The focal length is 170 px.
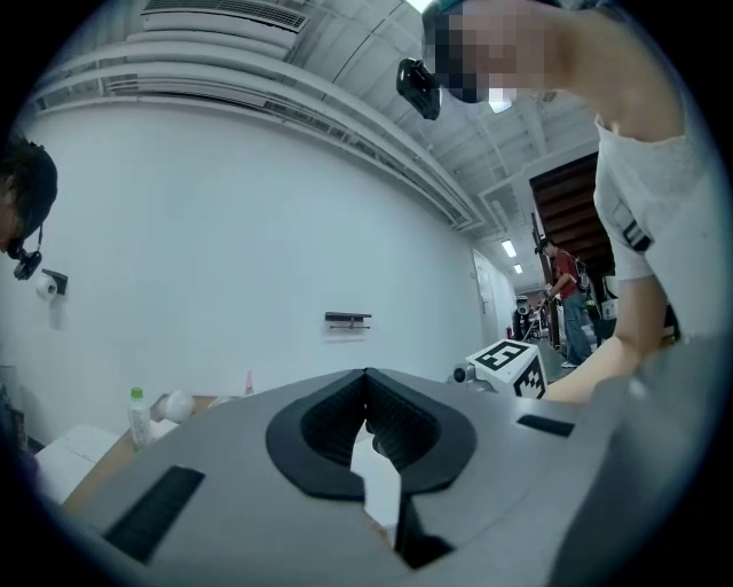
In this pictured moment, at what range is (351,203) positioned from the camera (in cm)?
125.8

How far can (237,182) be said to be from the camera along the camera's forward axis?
0.784 m

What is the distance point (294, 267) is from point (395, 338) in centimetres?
85.4

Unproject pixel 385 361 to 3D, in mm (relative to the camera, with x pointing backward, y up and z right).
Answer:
(-1158, -491, 130)

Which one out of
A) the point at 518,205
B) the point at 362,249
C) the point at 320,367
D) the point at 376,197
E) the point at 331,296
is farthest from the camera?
the point at 518,205

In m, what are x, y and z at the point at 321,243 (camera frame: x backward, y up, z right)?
(-1.046, 0.303, -0.286)

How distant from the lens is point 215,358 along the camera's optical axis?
61.2 cm

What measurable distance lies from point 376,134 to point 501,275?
177.53 inches

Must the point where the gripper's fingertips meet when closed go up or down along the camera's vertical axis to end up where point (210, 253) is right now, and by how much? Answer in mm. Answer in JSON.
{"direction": "up", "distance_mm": 240}

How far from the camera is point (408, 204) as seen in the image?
1.744 meters

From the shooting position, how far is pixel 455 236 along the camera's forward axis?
237.7 centimetres

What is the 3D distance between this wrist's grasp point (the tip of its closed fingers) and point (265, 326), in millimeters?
848

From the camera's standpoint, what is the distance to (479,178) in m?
1.756

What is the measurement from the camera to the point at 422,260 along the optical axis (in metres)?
1.658

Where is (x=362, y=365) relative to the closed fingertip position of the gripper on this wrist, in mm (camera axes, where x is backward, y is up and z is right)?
(-938, -413, -35)

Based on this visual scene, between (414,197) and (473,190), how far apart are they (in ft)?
3.162

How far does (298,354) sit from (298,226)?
0.743 meters

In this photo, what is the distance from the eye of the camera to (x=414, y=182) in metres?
1.653

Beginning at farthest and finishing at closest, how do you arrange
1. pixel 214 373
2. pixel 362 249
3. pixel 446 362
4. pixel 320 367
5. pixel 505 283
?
pixel 505 283, pixel 446 362, pixel 362 249, pixel 320 367, pixel 214 373

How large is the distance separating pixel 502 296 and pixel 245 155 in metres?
5.017

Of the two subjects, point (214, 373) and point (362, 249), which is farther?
point (362, 249)

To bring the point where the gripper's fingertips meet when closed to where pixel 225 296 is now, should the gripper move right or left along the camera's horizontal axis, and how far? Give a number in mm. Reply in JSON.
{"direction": "left", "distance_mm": 683}

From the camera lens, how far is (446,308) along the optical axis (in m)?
1.776

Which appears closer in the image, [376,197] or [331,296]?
[331,296]

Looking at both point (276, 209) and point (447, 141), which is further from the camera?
point (447, 141)

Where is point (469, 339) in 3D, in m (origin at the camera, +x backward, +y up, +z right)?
(-2.027, -0.631, 1.335)

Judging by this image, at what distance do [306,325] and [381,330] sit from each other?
20.85 inches
